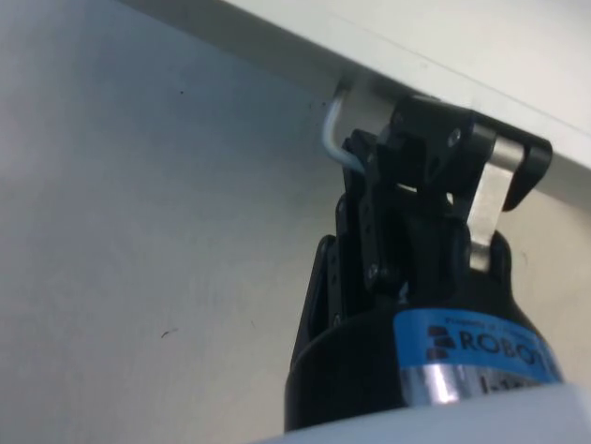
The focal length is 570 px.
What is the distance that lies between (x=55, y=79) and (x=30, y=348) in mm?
245

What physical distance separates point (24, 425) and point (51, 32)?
1.173 feet

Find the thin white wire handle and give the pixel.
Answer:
[332, 139]

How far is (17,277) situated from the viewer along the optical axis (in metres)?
0.520

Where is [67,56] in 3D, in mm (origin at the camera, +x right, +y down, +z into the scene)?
(-199, -145, 507)

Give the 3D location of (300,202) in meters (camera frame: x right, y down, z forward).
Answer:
(0.004, -0.018, 0.530)

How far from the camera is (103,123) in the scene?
1.684ft

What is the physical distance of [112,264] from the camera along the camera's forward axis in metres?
0.524

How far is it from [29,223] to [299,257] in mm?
245

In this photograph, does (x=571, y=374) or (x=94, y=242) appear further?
(x=571, y=374)

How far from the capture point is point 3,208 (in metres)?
0.514

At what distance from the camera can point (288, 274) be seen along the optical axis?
1.757 ft

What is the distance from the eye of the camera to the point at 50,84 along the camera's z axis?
1.665 feet

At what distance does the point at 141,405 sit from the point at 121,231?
164 millimetres

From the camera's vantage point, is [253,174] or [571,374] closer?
[253,174]

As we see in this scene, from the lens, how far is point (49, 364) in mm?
528

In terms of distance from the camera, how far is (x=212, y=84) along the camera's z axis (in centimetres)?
51.7
